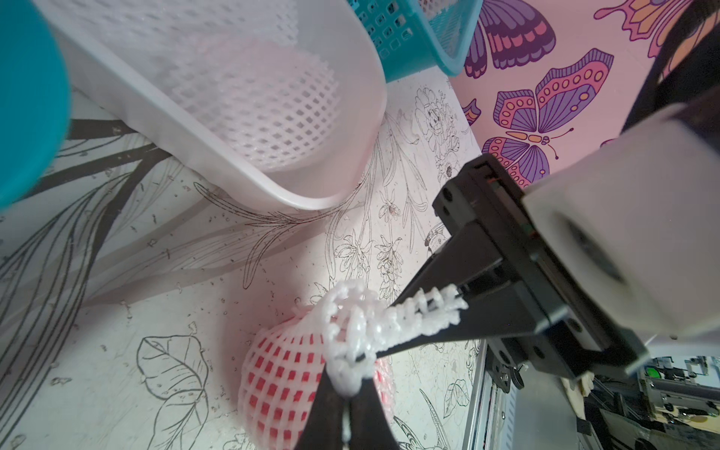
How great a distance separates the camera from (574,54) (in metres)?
0.42

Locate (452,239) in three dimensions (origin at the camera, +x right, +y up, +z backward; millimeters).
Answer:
(51, -8, -122)

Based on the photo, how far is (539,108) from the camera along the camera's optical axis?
48.7 cm

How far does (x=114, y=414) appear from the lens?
0.394 feet

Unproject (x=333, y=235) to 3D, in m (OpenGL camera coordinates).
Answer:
(-0.013, -0.012, -0.228)

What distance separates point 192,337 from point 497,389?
43.8 cm

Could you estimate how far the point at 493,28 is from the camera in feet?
1.48

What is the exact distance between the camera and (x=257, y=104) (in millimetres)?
137

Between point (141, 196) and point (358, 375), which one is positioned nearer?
point (358, 375)

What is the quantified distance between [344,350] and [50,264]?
141 mm

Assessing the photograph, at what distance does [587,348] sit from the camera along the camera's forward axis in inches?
4.29

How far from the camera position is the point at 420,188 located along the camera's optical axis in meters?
0.34

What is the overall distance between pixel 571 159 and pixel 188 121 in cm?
66.8

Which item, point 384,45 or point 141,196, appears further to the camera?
point 384,45

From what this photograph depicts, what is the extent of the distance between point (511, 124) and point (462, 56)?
38.4cm

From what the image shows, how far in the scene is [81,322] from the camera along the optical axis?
0.388 ft

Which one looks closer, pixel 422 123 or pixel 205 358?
pixel 205 358
